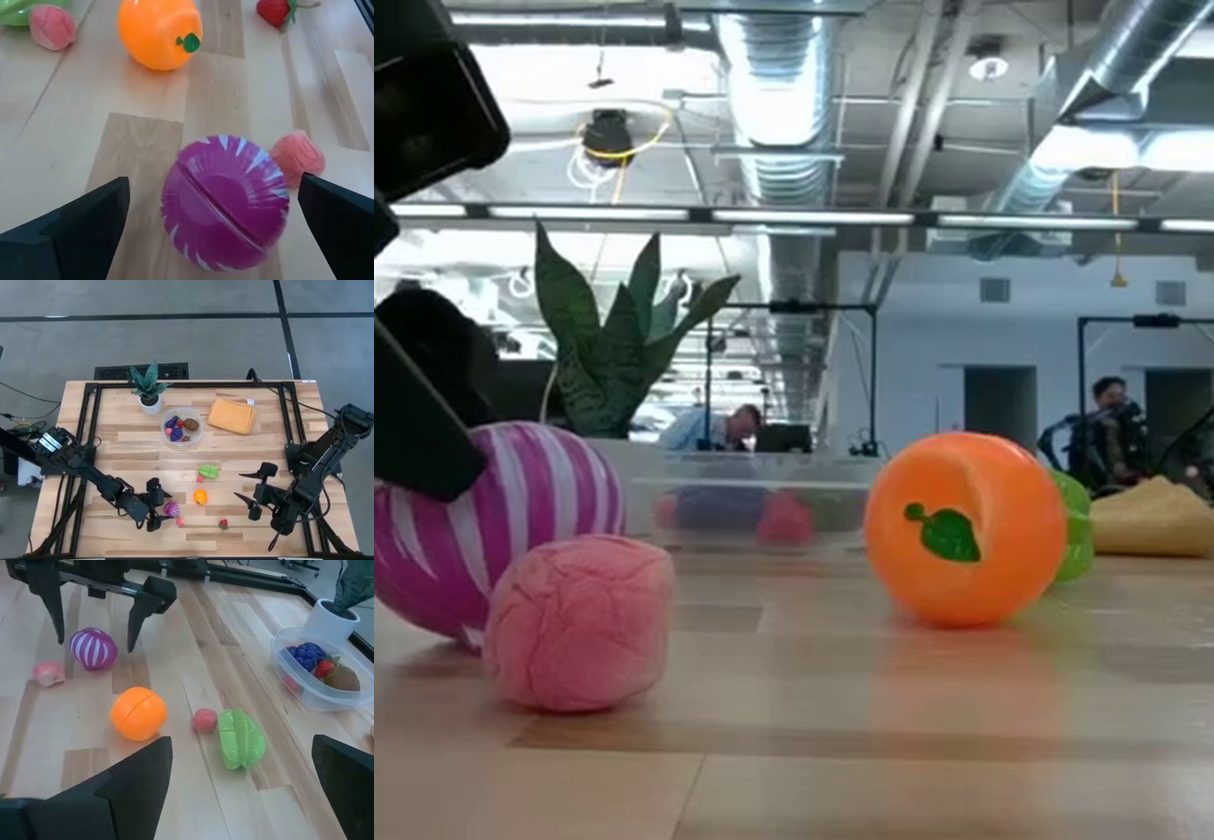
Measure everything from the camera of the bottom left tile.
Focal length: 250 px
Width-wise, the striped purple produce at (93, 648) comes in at 0.046m.
